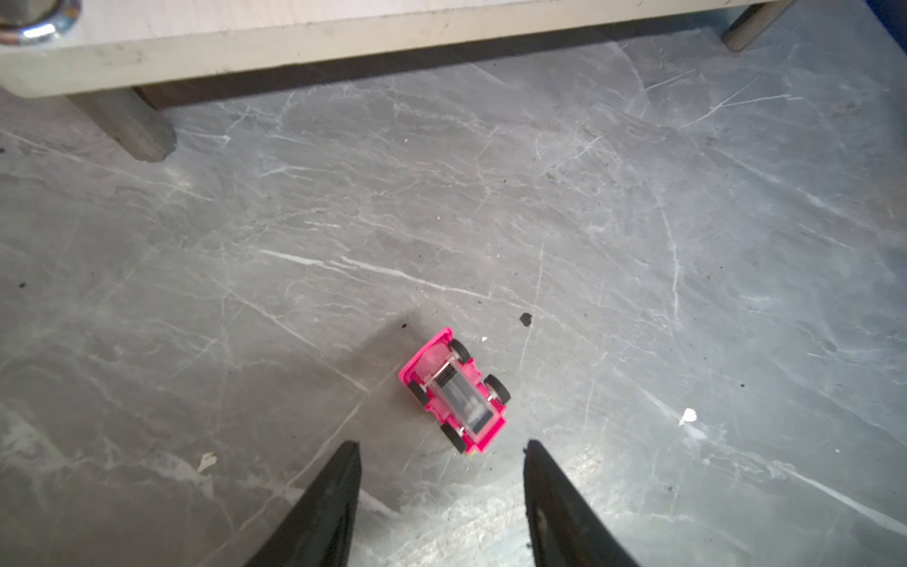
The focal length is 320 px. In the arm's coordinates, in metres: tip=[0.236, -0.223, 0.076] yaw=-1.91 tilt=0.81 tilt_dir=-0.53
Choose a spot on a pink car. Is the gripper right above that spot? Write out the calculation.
Pink car: at (467, 400)
Where the gripper would land: (413, 433)
Offset right in the picture ≈ 0.018 m
Offset up in the picture ≈ 0.015 m
Picture right, in the arm's axes = (cos(yaw), sin(yaw)) = (cos(-1.91), sin(-1.91)) = (-0.333, -0.943)
Picture up, in the arm's axes = (-sin(yaw), cos(yaw)) = (0.943, -0.333)
Move = offset right × picture right + offset up × picture up = 0.018 × (-0.333, -0.943) + 0.015 × (0.943, -0.333) = (0.008, -0.022) m
New position = tip + move = (0.236, -0.223) + (0.008, -0.022) = (0.244, -0.245) m
Distance to move = √(0.008² + (-0.022)²) = 0.023 m
Lined up (within 0.02 m)? 0.023 ≥ 0.02, so no
